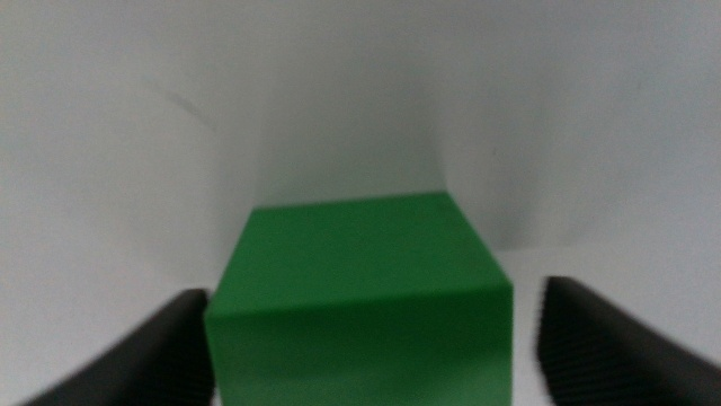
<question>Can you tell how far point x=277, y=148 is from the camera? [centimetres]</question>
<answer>12.4 centimetres</answer>
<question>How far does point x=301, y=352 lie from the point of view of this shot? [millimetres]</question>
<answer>93 millimetres</answer>
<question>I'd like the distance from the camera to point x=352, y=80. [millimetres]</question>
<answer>121 millimetres</answer>
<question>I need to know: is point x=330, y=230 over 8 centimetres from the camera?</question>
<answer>yes</answer>
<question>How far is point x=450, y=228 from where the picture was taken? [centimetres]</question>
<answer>11.5 centimetres</answer>
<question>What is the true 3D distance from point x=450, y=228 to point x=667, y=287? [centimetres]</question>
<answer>7.0 centimetres</answer>
